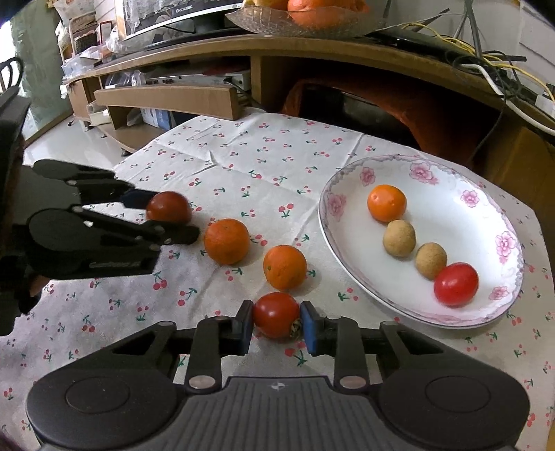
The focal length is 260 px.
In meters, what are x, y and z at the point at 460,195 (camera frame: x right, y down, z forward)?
(0.181, -0.049, 0.209)

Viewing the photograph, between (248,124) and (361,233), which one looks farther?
(248,124)

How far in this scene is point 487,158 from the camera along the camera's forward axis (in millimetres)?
331

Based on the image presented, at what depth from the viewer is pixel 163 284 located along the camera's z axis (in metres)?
0.189

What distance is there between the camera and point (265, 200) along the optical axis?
24.7cm

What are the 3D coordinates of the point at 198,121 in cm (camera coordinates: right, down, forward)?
(-13.7, -20.7, 38.7)

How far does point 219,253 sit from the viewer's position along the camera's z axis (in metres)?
0.186

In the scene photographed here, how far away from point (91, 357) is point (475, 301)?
216mm

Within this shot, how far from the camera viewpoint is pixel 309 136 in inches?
12.91

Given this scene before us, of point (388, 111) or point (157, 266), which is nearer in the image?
point (157, 266)

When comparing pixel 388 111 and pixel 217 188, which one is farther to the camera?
pixel 388 111

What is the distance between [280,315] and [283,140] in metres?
0.263

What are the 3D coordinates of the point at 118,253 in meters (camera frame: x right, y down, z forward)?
(-0.089, 0.005, 0.123)

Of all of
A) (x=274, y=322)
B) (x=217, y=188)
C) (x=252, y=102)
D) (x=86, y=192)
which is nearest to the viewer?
(x=274, y=322)

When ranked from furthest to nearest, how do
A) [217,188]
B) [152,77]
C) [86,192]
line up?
[152,77], [217,188], [86,192]

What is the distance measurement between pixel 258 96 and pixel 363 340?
0.412m

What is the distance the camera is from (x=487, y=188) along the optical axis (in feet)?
0.804

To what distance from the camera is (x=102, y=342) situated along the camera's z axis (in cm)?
15.3

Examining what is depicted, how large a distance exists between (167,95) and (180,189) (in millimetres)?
308

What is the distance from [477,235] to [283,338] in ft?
0.640

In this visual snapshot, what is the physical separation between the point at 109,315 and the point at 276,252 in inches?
5.69

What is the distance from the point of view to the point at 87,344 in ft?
0.491

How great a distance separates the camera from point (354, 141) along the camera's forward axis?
31.6 cm
